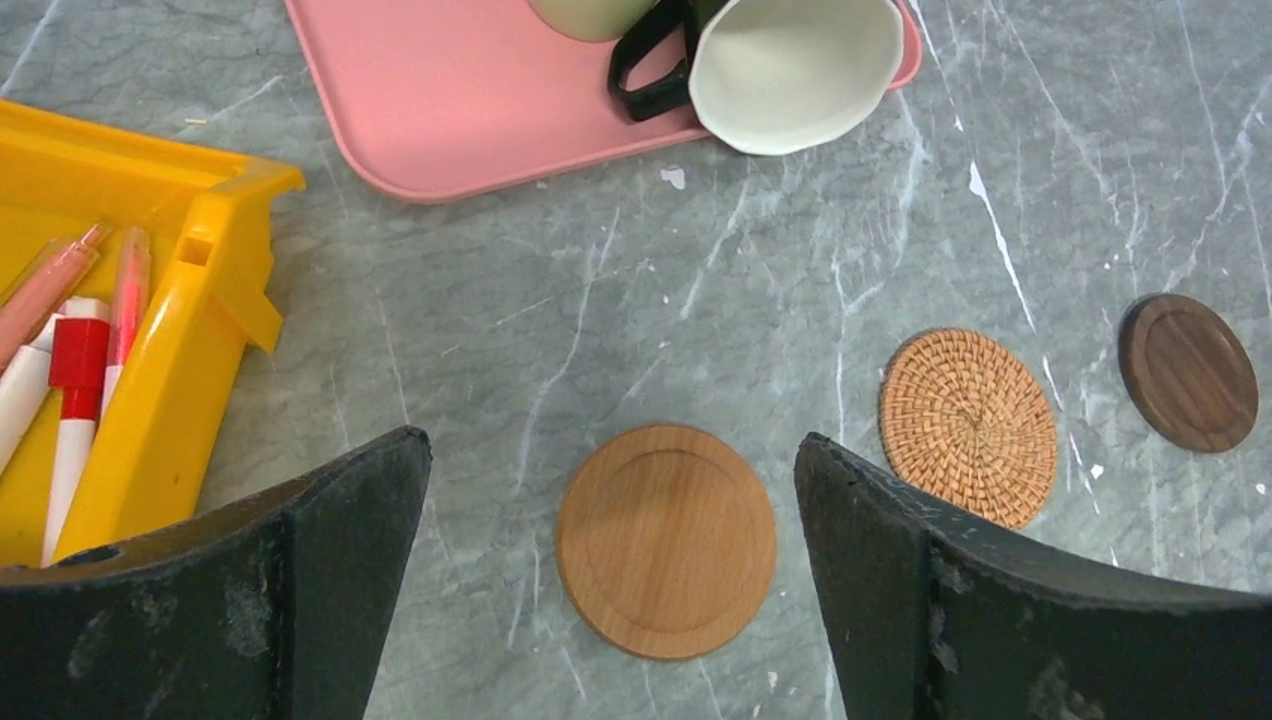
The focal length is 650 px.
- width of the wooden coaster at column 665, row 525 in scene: 8.9cm.
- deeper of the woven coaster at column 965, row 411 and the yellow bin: The woven coaster.
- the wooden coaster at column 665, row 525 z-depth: 25.6cm.
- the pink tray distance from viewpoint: 28.5cm.
